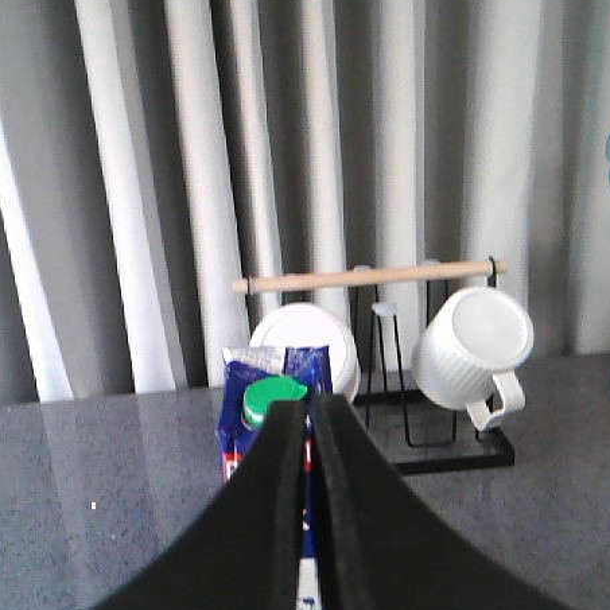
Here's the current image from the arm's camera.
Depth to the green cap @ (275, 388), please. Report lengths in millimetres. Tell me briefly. Measured from the camera, the green cap @ (275, 388) is 353mm away.
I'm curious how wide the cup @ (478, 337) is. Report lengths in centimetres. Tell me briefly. In reality, the cup @ (478, 337) is 7.9cm wide.
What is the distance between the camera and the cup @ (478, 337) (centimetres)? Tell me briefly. From the viewpoint of this photo, the cup @ (478, 337) is 52.5cm away.
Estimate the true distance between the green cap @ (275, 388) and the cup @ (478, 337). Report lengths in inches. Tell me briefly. Between the green cap @ (275, 388) and the cup @ (478, 337), the distance is 9.0in.
